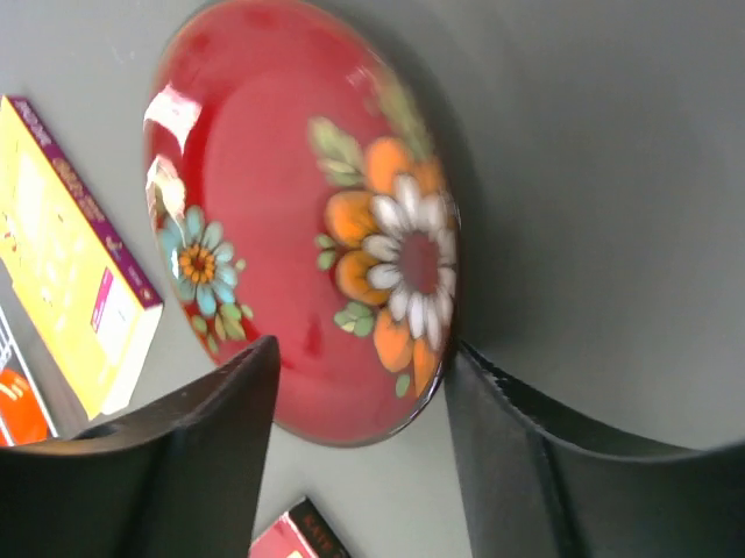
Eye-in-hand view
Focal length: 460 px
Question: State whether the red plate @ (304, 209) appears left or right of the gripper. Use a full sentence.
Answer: To line up with the red plate @ (304, 209), the gripper must shift left.

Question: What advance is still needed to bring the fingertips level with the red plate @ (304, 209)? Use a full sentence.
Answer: The axial distance from the jaws to the red plate @ (304, 209) is 4.5 cm.

